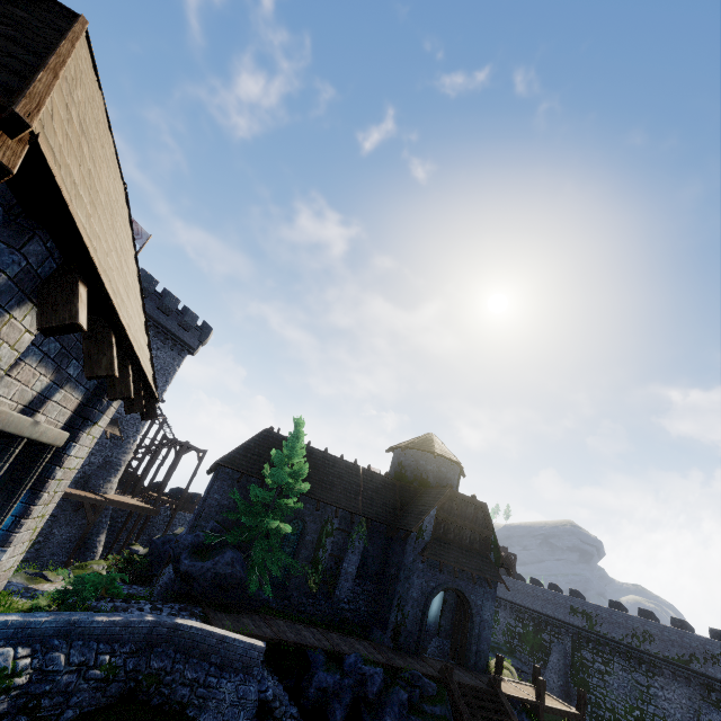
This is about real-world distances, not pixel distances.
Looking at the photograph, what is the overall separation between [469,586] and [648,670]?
82.9ft

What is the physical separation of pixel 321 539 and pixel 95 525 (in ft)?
64.9

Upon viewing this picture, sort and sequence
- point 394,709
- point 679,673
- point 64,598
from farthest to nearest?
point 679,673 → point 394,709 → point 64,598

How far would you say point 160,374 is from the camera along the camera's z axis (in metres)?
33.2

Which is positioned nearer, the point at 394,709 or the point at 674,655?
the point at 394,709

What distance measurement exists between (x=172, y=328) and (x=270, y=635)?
88.9ft

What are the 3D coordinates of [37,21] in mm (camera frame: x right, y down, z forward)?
(-3009, -3156, 3361)

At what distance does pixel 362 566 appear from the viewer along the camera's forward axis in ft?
74.3

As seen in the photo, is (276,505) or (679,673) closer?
(276,505)

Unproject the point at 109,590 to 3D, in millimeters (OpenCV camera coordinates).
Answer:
(-10766, 9895, 15484)

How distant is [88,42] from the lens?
4.65 meters

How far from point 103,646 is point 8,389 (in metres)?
10.2

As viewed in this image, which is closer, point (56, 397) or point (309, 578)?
point (56, 397)

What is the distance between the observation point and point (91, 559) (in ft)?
91.5

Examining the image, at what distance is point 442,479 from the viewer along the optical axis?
27000 mm

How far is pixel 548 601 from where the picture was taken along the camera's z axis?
137 feet

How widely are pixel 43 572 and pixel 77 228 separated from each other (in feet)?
83.1

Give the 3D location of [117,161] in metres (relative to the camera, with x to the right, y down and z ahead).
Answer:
(-4.30, -3.52, 6.38)

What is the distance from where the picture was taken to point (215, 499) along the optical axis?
20.6m

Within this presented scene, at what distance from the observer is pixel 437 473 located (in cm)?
2706

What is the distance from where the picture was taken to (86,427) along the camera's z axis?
18.6 ft

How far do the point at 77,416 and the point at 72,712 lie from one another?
29.0ft

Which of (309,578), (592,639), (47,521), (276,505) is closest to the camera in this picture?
(276,505)
